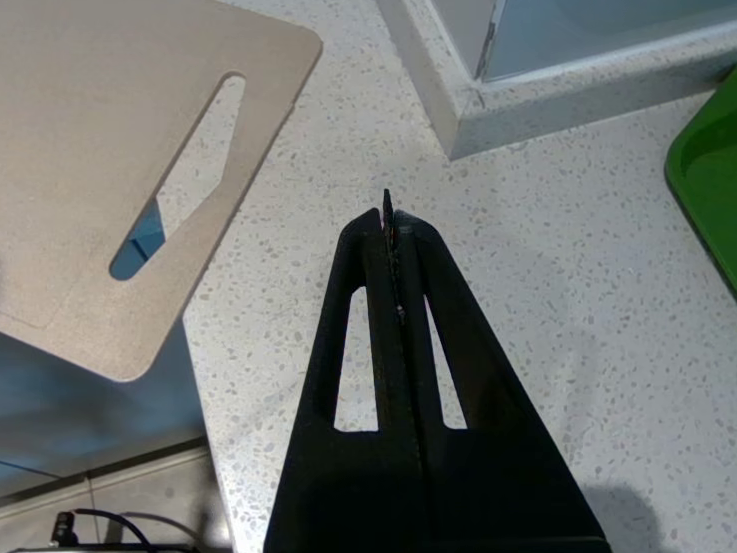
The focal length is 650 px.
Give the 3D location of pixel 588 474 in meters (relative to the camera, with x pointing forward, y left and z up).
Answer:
(0.317, -0.105, -0.095)

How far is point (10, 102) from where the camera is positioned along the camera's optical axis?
37.8 centimetres

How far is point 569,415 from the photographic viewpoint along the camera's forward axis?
0.328 m

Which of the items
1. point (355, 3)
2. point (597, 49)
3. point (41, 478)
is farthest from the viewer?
point (41, 478)

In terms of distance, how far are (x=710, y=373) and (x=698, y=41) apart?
0.615 feet

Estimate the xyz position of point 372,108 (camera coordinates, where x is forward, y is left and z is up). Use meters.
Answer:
(0.395, -0.001, 0.104)

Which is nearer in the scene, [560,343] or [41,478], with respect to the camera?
[560,343]

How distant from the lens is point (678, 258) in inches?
14.38

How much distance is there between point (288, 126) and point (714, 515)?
30.2 centimetres

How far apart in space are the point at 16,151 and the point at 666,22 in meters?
0.378

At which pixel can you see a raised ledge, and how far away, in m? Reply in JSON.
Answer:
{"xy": [446, 81], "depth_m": 0.354}

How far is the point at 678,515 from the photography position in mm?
312

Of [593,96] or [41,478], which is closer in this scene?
[593,96]

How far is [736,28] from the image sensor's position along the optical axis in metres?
0.377

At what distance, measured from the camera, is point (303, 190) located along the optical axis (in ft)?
1.213

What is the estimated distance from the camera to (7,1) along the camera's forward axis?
0.409 metres

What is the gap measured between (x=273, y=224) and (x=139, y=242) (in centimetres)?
7.5

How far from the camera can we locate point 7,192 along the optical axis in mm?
355
